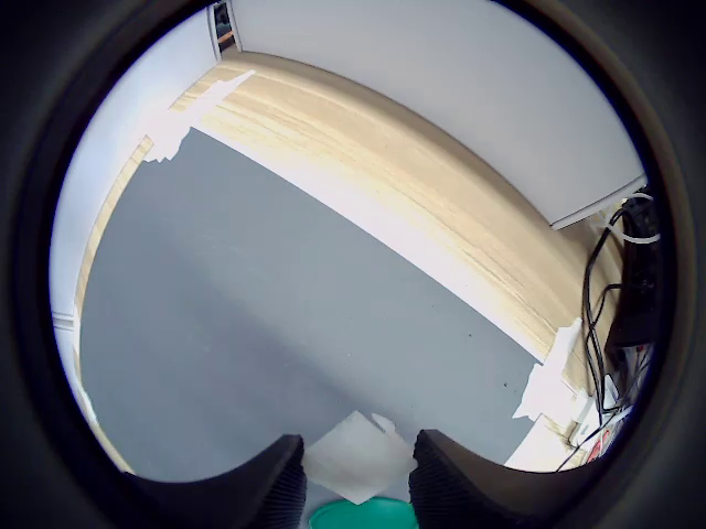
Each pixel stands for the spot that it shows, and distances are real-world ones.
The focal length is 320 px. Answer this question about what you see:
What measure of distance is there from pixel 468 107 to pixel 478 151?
1.64 inches

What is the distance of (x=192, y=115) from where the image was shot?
18.5cm

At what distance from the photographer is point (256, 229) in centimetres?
17.4

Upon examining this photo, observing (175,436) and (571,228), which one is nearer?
(175,436)

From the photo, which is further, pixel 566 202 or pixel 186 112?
pixel 186 112

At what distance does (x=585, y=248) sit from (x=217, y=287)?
0.285m

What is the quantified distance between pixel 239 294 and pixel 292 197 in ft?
0.211

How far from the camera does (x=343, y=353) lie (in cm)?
16.7

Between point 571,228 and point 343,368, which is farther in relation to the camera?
point 571,228

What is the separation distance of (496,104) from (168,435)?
31.5cm

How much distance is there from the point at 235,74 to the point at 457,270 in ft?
0.816

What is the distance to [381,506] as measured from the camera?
0.484 ft

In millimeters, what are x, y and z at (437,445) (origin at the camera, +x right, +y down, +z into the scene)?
(20, 43, 63)

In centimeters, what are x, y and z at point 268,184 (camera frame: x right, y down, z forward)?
(-5.3, -5.4, 17.8)

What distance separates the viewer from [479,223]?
183mm

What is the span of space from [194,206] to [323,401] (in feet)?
0.480

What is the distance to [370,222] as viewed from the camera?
178 millimetres

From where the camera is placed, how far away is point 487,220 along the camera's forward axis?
184 millimetres

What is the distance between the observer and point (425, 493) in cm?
6.0

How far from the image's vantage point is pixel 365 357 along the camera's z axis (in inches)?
6.60

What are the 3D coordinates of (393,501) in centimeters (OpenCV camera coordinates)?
(2.6, 16.0, 14.8)
